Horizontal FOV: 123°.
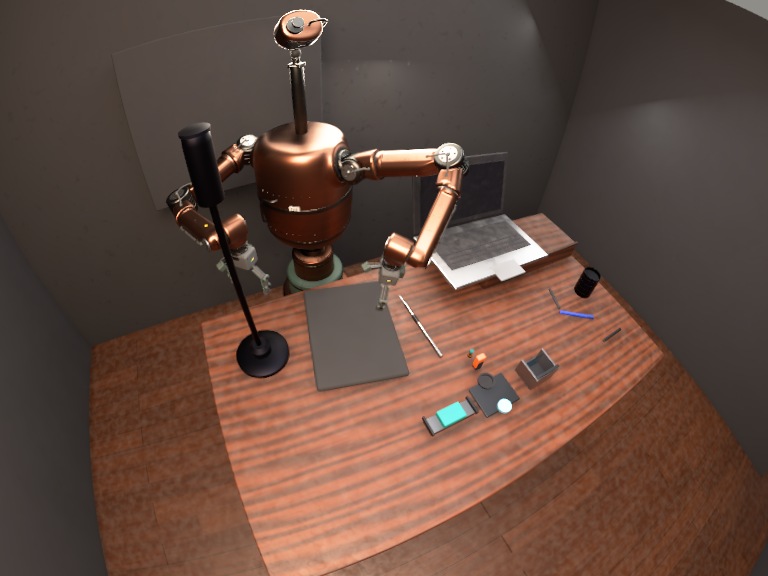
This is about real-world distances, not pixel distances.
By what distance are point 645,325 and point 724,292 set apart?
0.810 m

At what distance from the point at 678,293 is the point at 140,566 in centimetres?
394.1

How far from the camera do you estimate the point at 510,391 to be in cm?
123.3

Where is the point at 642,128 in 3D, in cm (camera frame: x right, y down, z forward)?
(193.5, -119.4, 199.5)

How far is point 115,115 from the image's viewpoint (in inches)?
48.56

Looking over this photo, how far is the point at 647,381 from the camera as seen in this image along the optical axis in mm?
2081

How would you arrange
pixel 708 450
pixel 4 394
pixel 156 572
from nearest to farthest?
pixel 4 394 < pixel 156 572 < pixel 708 450

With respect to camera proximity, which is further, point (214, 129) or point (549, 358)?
point (214, 129)

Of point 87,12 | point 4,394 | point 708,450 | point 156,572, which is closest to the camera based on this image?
point 87,12

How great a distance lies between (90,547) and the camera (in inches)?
41.35

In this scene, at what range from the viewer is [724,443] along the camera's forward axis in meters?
1.659

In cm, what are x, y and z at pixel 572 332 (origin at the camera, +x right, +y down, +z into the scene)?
(84.8, 20.0, 144.6)

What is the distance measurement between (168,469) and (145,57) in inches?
80.84

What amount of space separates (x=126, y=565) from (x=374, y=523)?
1.547m

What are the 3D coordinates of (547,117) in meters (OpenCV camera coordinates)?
(1.343, -1.401, 2.493)

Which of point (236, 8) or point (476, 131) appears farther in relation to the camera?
point (476, 131)

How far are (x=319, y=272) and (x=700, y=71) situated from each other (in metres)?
2.782

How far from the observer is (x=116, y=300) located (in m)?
1.911

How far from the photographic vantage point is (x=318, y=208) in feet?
4.382

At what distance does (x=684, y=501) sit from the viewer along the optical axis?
143.3 cm

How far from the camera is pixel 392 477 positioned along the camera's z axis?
101.7 centimetres

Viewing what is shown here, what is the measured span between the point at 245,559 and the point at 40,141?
2297 millimetres

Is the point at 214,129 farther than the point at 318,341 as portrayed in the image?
Yes
